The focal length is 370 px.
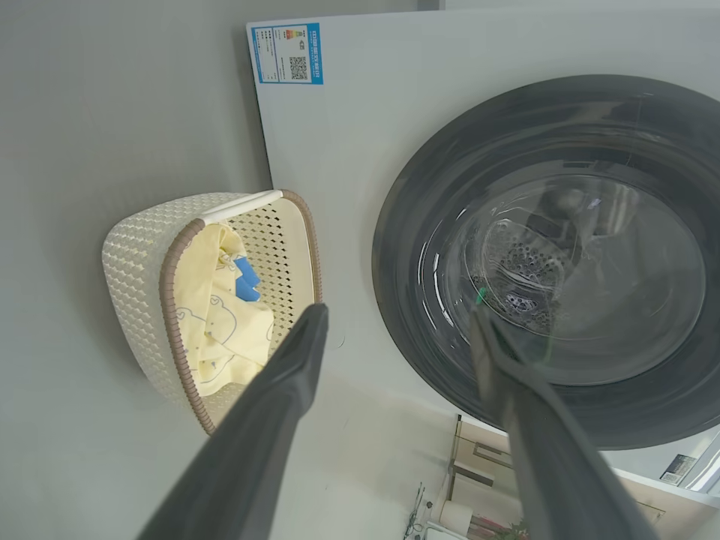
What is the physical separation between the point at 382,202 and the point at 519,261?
0.685 feet

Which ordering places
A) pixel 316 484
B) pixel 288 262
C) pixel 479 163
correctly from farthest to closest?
pixel 316 484, pixel 288 262, pixel 479 163

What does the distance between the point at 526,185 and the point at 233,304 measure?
1.227ft

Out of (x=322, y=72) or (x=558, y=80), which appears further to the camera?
(x=322, y=72)

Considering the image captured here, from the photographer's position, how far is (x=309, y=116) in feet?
1.611

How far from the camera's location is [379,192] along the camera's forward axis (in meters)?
0.497

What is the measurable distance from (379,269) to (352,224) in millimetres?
80

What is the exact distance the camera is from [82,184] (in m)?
0.379

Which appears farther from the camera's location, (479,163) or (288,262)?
(288,262)

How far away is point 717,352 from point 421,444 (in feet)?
7.504

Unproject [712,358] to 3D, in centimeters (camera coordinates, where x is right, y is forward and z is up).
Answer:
(39.7, 37.6, -10.1)

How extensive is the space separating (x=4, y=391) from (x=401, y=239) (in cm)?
42.6

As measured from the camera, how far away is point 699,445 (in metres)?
0.447

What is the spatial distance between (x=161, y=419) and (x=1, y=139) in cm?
37.3

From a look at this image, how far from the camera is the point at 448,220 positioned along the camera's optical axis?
1.525 ft

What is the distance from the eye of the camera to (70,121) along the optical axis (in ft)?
1.179

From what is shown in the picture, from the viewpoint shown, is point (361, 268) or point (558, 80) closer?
point (558, 80)

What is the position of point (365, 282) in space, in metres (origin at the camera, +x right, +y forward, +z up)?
(0.009, 0.588, -0.020)

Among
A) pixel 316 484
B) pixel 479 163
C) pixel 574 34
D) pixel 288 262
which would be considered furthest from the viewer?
pixel 316 484

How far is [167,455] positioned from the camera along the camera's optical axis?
0.543 m

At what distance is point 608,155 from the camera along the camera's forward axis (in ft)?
1.151

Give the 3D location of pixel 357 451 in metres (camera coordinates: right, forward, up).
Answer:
(-0.008, 1.289, -0.622)

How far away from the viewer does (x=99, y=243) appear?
40.6cm
